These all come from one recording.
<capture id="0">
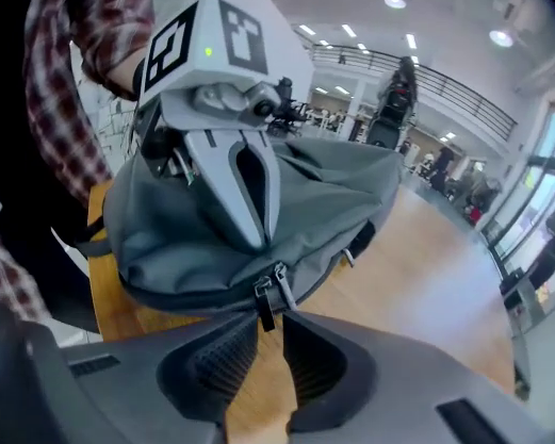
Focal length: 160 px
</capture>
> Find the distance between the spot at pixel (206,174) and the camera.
0.103 m.
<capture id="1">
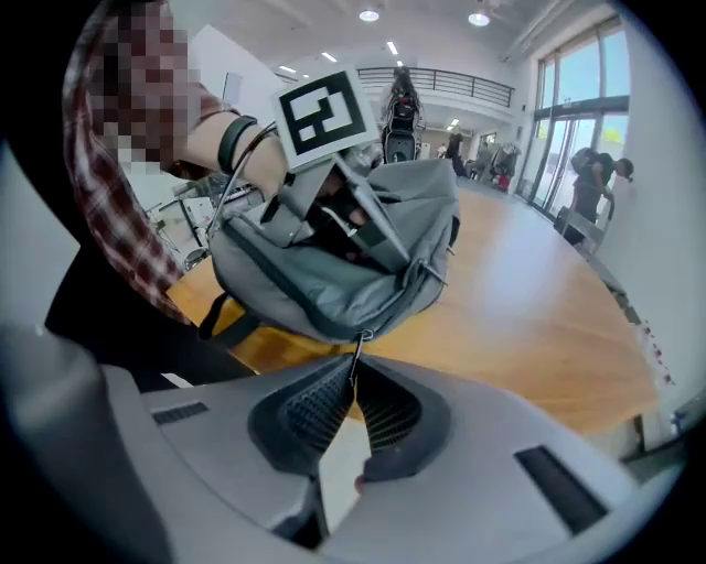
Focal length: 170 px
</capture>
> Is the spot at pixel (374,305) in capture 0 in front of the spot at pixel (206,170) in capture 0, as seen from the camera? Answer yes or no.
No.
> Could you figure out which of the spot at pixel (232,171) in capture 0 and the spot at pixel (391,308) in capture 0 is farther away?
The spot at pixel (391,308) in capture 0.
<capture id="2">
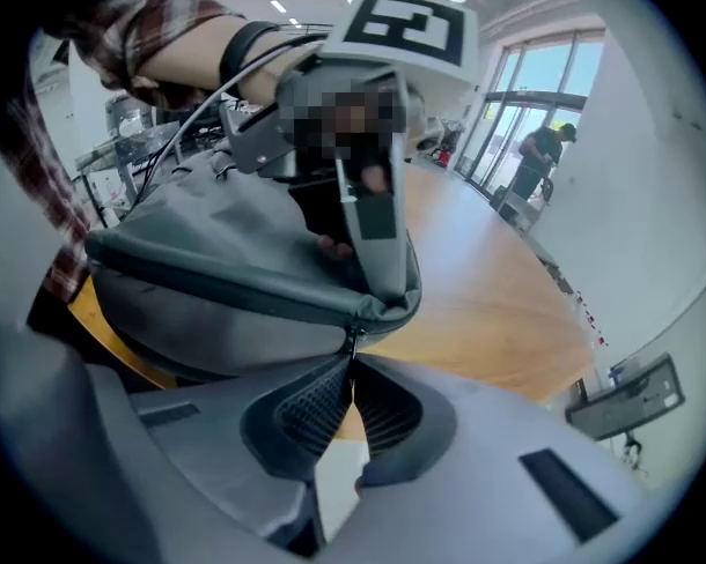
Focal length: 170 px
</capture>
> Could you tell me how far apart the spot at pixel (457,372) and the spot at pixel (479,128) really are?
6.028 m.
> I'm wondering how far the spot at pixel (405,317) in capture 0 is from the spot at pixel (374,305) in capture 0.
0.053 m.
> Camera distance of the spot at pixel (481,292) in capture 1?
0.202 m.
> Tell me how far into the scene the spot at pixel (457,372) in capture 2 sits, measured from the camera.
0.150 m.
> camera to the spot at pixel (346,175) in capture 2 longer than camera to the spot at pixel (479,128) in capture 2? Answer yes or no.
No.
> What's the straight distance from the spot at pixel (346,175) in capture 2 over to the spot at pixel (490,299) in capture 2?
0.273 m.
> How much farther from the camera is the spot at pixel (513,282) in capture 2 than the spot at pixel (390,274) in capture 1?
0.097 m.
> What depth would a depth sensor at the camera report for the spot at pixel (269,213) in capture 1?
0.162 m.
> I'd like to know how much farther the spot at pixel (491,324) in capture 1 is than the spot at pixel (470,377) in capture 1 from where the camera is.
0.037 m.
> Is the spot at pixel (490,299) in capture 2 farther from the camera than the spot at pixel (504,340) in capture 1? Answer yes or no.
Yes.
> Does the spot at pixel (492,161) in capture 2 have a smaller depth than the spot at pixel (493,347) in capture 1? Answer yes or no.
No.
